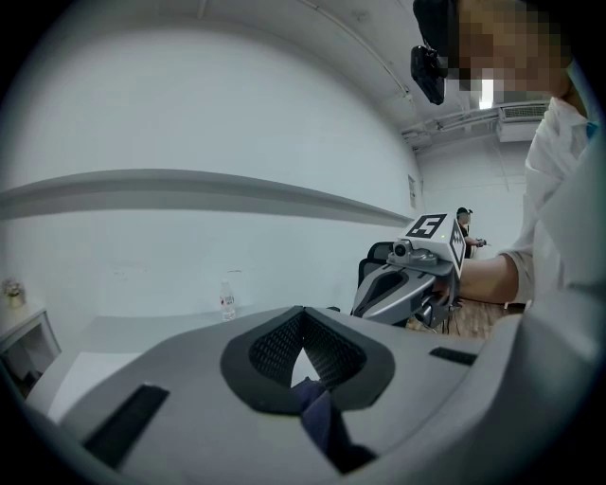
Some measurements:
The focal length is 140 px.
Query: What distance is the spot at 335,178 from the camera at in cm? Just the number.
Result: 98.2
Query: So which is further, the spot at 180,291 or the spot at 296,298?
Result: spot at 296,298
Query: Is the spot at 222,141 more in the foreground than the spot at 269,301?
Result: yes
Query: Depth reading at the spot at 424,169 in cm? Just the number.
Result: 220.4
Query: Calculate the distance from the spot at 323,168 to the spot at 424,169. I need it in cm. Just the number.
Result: 285.2
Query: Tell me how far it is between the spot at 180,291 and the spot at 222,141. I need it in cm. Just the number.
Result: 81.0
